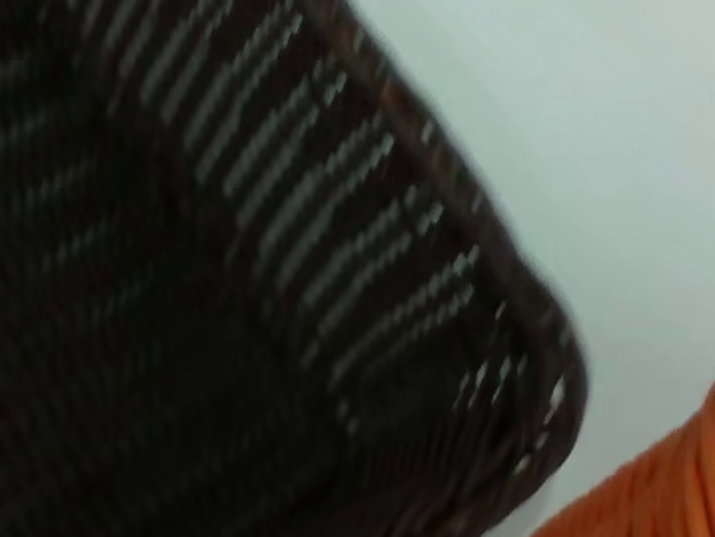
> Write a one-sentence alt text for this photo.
A blurry close-up of a dark woven basket on a pale surface, with something bright orange in the lower right corner.
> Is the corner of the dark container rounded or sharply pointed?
Rounded
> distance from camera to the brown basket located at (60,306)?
14.6 inches
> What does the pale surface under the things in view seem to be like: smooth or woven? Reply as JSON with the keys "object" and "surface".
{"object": "pale surface", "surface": "smooth"}
